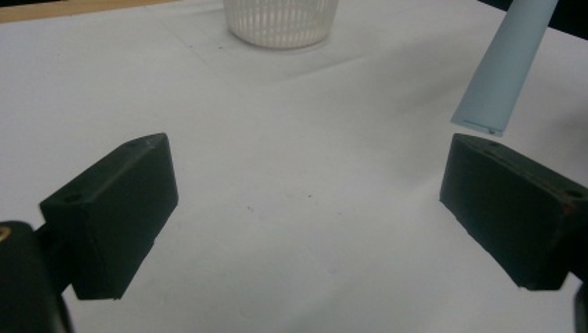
How far into the scene is the surface at [124, 17], counting from the camera? Tell me briefly.
Answer:
Around 34.4 centimetres.
How far into the scene is the surface at [494, 93], counting from the camera? Tell me briefly.
Answer:
Around 17.3 centimetres.
How far into the scene is the surface at [298, 149], counting from the camera? Tell me briefly.
Answer:
Around 23.0 centimetres.
